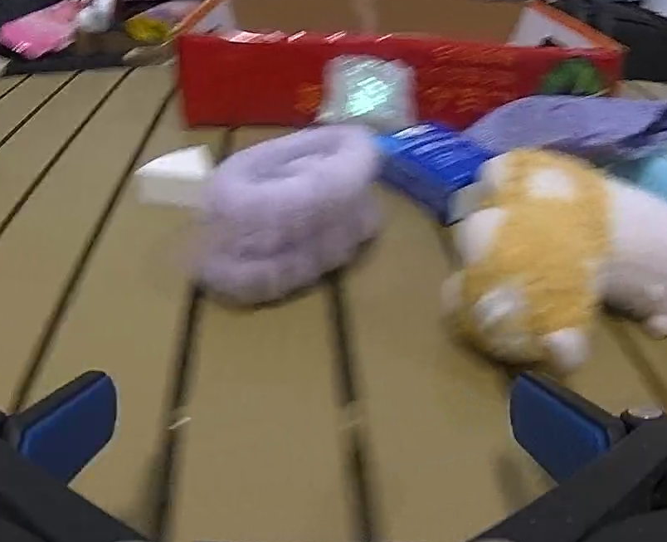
Query: Do you have the white wedge sponge in sight?
Result: Yes
Query: Does the red cardboard box seen at (473,79) lie beyond 90 centimetres of the camera?
Result: No
Query: Is the spot at (565,10) at a shallower depth than the spot at (241,75)?
Result: No
Query: Distance of the blue packet from the lens, in cm?
Result: 33.6 centimetres
